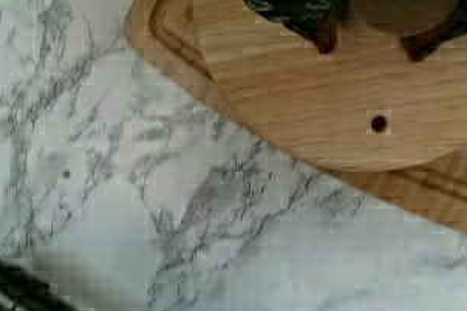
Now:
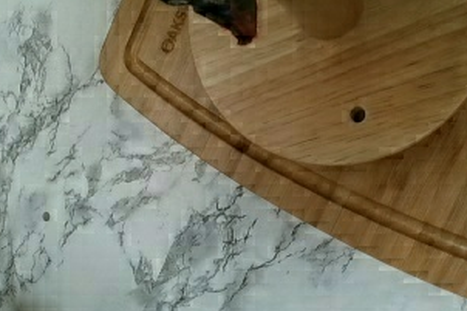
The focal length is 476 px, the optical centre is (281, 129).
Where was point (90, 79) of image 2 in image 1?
[111, 45]
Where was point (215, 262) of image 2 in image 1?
[233, 211]
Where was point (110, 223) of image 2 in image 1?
[132, 179]
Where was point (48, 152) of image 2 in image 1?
[69, 114]
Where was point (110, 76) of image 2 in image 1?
[135, 39]
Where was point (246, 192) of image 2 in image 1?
[264, 148]
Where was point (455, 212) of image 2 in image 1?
[455, 159]
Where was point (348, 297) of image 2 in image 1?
[357, 240]
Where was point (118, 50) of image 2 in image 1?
[143, 16]
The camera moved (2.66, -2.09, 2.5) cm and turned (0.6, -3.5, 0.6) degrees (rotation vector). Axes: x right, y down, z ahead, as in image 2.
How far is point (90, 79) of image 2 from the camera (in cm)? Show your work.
Same point in image 1: (111, 45)
Lens distortion: small
Corrected for the turn = (111, 45) rotated by (-0.6, 3.5, -0.6) degrees = (143, 53)
Disparity in x = 143 - 90 = 53 px
Pixels from centre = 143 - 281 = -138 px
Depth = (focal length * move right - pixels from centre * move ahead) / disparity = (476 * 2.66 - (-138) * 2.5) / 53 = (1266.16 - (-345)) / 53 = 1611.16 / 53 = 30.4 cm
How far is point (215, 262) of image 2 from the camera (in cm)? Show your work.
Same point in image 1: (233, 211)
Lens distortion: small
Corrected for the turn = (233, 211) rotated by (-0.6, 3.5, -0.6) degrees = (263, 216)
Disparity in x = 263 - 215 = 48 px
Pixels from centre = 263 - 281 = -18 px
Depth = (focal length * move right - pixels from centre * move ahead) / disparity = (476 * 2.66 - (-18) * 2.5) / 48 = (1266.16 - (-45)) / 48 = 1311.16 / 48 = 27.3 cm
